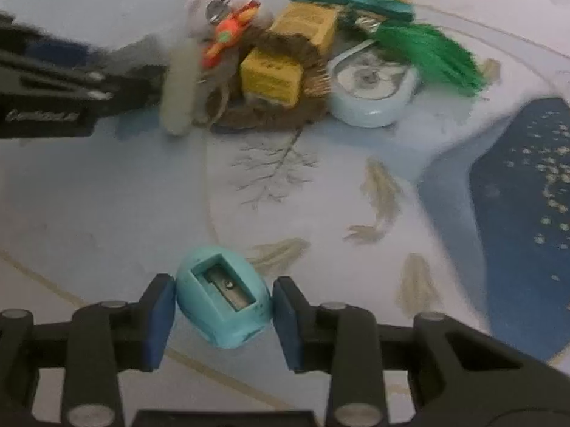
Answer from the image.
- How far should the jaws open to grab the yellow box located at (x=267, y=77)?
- 0.9 in.
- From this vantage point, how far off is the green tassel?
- 9.8 in.
